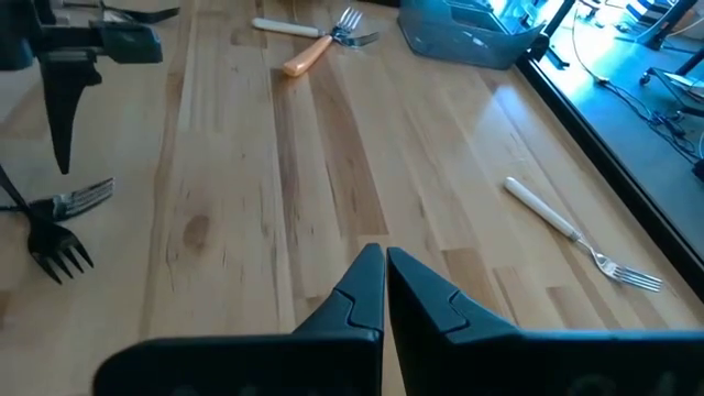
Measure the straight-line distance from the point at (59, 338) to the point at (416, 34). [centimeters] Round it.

Roughly 51 centimetres in a straight line.

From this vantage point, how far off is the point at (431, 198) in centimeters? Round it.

Approximately 35 centimetres.

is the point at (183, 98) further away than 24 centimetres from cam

yes

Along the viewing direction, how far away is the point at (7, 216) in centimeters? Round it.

Depth: 23 centimetres.

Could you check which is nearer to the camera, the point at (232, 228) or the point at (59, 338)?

It looks like the point at (59, 338) is nearer.

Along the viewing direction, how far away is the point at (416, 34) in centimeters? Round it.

The depth is 51 centimetres.

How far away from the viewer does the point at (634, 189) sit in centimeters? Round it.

It's about 42 centimetres away.

